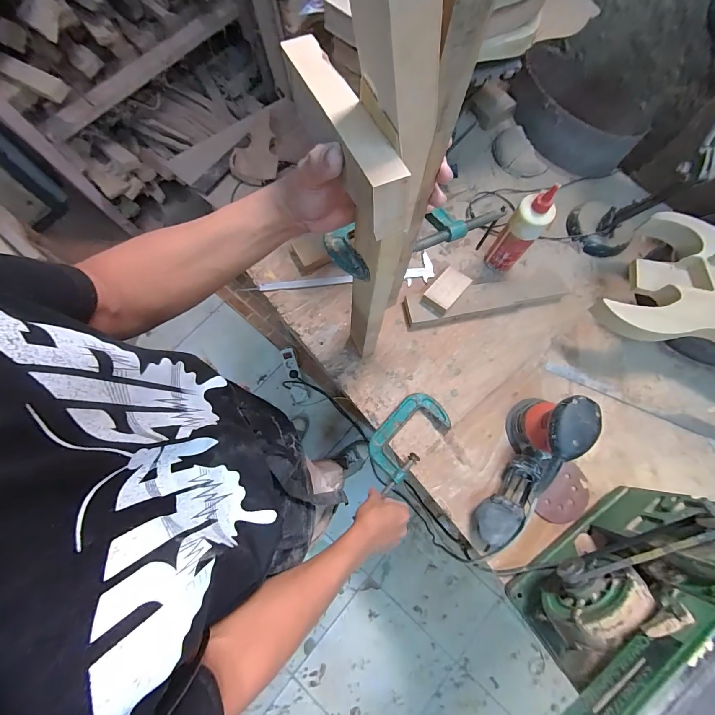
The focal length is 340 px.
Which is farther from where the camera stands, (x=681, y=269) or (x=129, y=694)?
(x=681, y=269)

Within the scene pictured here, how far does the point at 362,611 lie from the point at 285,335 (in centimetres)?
107.3

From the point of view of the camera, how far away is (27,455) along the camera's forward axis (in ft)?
0.57

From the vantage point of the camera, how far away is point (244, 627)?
1.157 feet

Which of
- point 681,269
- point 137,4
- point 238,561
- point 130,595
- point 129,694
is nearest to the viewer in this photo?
point 129,694

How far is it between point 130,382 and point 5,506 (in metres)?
0.12

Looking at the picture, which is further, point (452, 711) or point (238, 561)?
point (452, 711)

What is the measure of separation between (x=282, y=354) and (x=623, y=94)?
1.31 m

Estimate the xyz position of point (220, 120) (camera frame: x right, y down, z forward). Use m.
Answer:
(-0.566, -0.976, 1.384)

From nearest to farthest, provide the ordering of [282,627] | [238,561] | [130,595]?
[130,595] < [238,561] < [282,627]

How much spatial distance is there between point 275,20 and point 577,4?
116.2 centimetres

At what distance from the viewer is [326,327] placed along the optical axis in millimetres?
728

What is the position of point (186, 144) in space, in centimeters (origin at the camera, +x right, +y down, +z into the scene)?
(-69.1, -86.0, 135.4)

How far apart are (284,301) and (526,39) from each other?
24.48 inches

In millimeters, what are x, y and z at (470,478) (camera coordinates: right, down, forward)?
(218, 233, 645)

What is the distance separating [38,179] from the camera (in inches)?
56.83

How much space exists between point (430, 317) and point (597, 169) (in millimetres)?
584

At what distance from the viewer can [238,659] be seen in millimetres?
329

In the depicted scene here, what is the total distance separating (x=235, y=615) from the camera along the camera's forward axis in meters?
0.36

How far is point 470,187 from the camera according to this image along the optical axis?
0.83m

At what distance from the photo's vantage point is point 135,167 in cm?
127.2

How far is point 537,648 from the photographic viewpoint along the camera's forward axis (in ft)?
3.73

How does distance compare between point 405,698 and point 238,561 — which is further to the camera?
point 405,698
